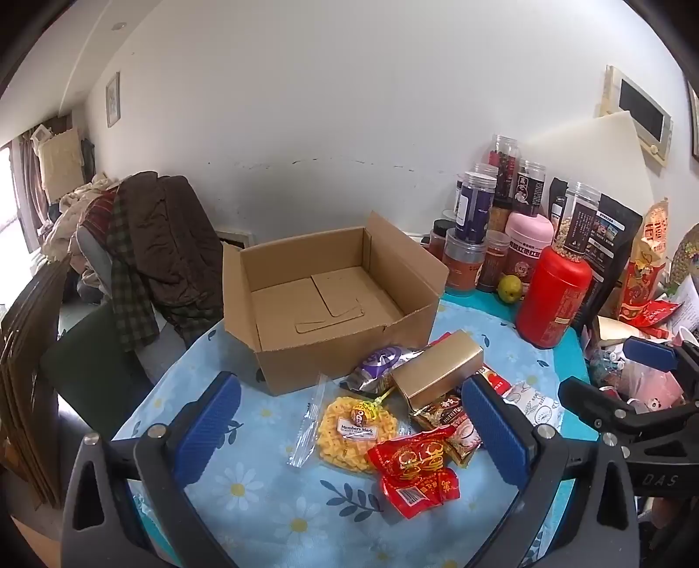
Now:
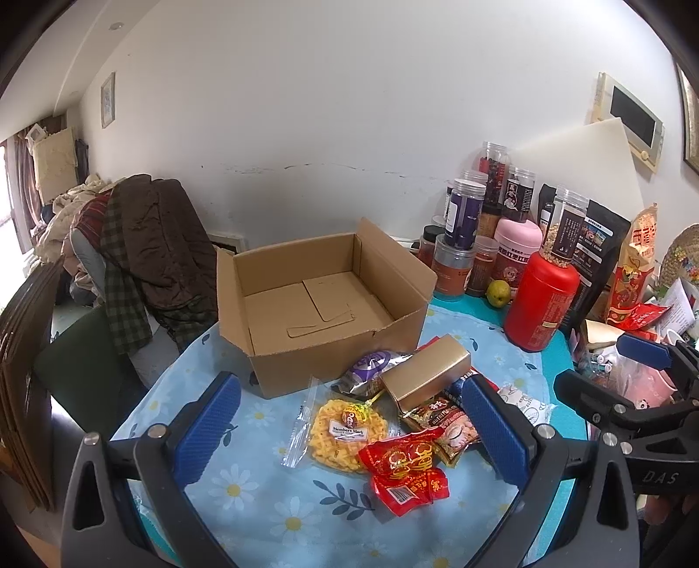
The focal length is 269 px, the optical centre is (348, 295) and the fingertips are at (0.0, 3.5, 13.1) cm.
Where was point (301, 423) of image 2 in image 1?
[308, 421]
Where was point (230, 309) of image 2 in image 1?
[235, 305]
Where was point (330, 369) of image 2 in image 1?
[339, 365]
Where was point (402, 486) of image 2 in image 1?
[412, 487]
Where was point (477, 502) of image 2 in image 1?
[486, 504]
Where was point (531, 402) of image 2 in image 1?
[544, 400]
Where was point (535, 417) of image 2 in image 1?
[548, 415]
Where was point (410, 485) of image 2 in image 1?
[419, 486]
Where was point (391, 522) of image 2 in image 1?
[399, 524]
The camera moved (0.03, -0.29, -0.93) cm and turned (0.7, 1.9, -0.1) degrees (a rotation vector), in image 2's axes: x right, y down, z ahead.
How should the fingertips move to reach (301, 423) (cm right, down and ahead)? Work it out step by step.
In image 1: (308, 421)
Lens distortion: small
Without the rotation = (308, 421) rotated by (-0.7, -1.9, 0.1) degrees = (298, 426)
Shift in x = 298 - 301 = -3 px, too small to triangulate
Depth ~ 25.3 cm
Right of the camera ~ -4.9 cm
Down from the camera ~ 13.2 cm
Offset = (right, down, depth) - fingertips = (-4.9, 13.2, 25.3) - (0.0, 3.5, 13.1) = (-4.9, 9.7, 12.2) cm
Is that point where the fingertips would close? no
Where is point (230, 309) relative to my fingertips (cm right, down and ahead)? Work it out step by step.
In image 1: (235, 305)
Lens distortion: small
Without the rotation = (235, 305) rotated by (-0.7, -1.9, 0.1) degrees = (224, 308)
Shift in x = 224 - 230 = -6 px, too small to triangulate
Depth ~ 29.0 cm
Right of the camera ~ -13.8 cm
Down from the camera ~ 1.5 cm
Offset = (right, down, depth) - fingertips = (-13.8, 1.5, 29.0) - (0.0, 3.5, 13.1) = (-13.8, -2.0, 15.9) cm
Is that point where the fingertips would close? no
